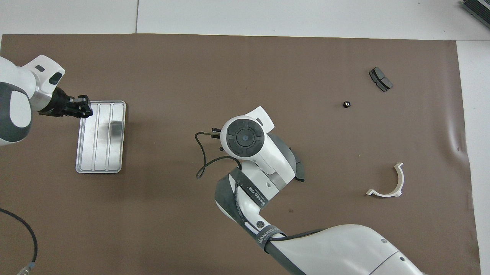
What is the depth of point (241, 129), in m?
0.47
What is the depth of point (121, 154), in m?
0.85
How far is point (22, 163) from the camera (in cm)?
85.8
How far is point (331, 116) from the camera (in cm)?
89.6
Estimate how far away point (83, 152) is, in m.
0.86
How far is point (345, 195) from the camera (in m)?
0.86
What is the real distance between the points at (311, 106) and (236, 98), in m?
0.26
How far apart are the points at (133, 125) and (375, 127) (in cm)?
81.4
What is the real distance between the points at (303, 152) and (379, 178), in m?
0.26
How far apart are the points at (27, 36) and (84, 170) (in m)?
0.54
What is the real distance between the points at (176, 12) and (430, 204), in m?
1.08
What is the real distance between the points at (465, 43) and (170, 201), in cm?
116.1
